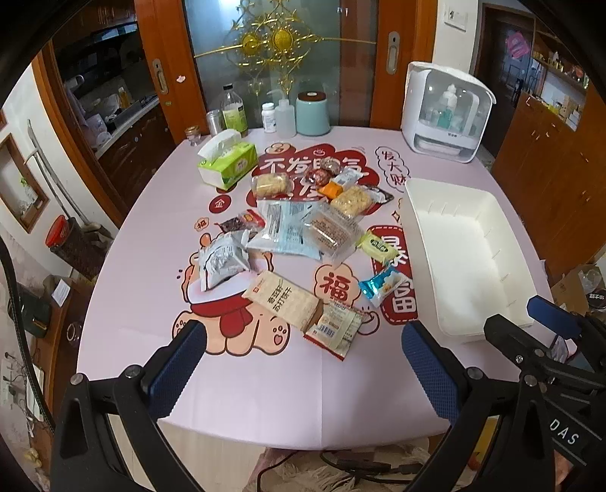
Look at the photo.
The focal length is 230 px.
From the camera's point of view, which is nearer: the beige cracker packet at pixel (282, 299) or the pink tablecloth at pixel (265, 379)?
pink tablecloth
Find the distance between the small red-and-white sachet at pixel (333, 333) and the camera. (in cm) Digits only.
32.7
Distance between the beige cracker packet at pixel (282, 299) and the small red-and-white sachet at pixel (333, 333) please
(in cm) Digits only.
9.7
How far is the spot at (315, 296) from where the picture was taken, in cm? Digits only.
38.0
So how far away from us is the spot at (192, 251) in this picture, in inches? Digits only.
17.4
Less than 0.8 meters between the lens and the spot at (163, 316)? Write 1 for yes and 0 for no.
1
